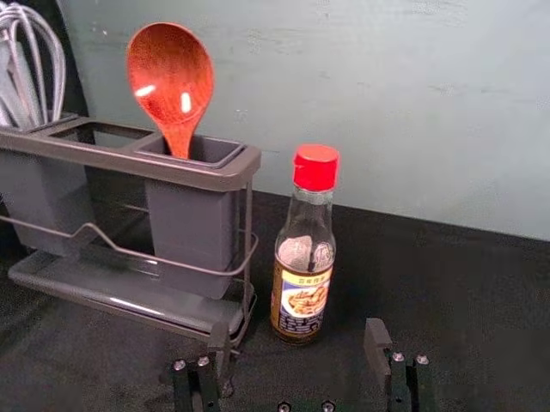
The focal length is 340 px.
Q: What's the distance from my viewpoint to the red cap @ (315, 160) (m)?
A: ~0.21 metres.
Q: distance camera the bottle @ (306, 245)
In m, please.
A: ~0.24 metres.
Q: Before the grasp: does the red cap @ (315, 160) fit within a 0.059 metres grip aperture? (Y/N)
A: Y.
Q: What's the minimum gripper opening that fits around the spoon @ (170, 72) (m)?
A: ~0.06 metres.
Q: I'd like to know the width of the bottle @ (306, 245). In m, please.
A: ~0.04 metres.
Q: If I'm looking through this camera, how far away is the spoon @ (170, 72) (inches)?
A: ~10 inches.
